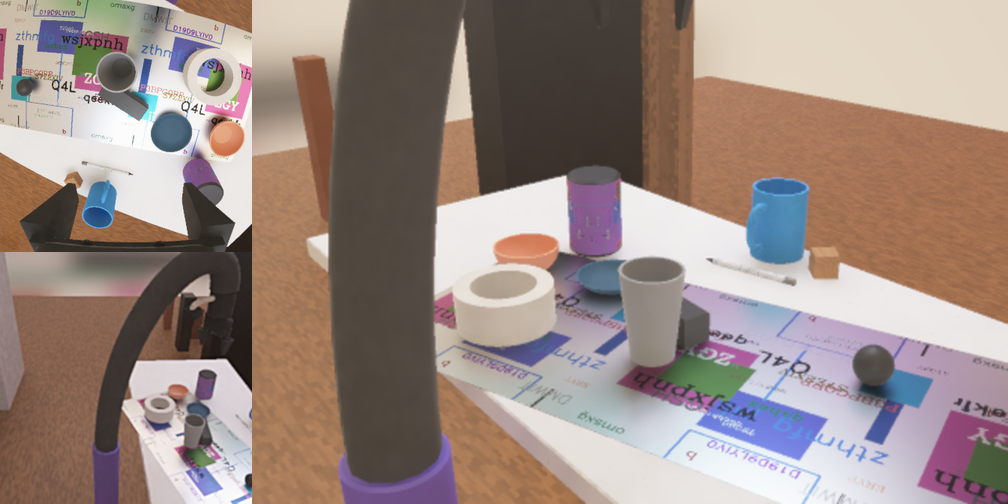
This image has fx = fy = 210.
(1) What is the depth value of the cup seen at x=116, y=72?
A) 19.9 cm
B) 9.2 cm
C) 43.1 cm
D) 4.2 cm
Solution: C
(2) depth of the bowl seen at x=171, y=133
A) 11.5 cm
B) 23.2 cm
C) 46.8 cm
Solution: C
(3) Find the depth of the pen seen at x=106, y=168.
A) 17.4 cm
B) 86.8 cm
C) 50.8 cm
D) 29.7 cm
Solution: C
(4) How much is the distance from the can seen at x=203, y=179 to the pen seen at x=106, y=168?
A) 23.0 cm
B) 39.3 cm
Solution: A
(5) Tell me the distance from the viewpoint to the block seen at x=126, y=103.
A) 26.1 cm
B) 42.1 cm
C) 16.2 cm
Solution: B
(6) Based on this photo, what's the distance between the mug seen at x=96, y=200 and the cup seen at x=116, y=72?
A) 28.5 cm
B) 61.4 cm
C) 41.8 cm
Solution: A
(7) For this photo, is the surface at x=211, y=7 or the can seen at x=203, y=179 closer to the camera?
A) the can seen at x=203, y=179
B) the surface at x=211, y=7
Solution: A
(8) What's the z-distance of the mug seen at x=96, y=200 from the camera?
A) 46.0 cm
B) 80.1 cm
Solution: A
